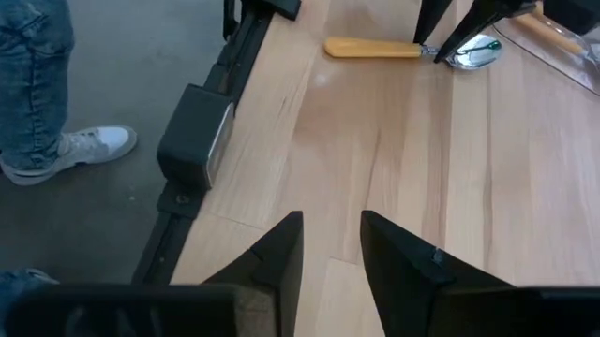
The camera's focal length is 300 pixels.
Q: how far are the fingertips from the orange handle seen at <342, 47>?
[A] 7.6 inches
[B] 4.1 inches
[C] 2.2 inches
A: A
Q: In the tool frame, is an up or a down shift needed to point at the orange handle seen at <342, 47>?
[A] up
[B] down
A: A
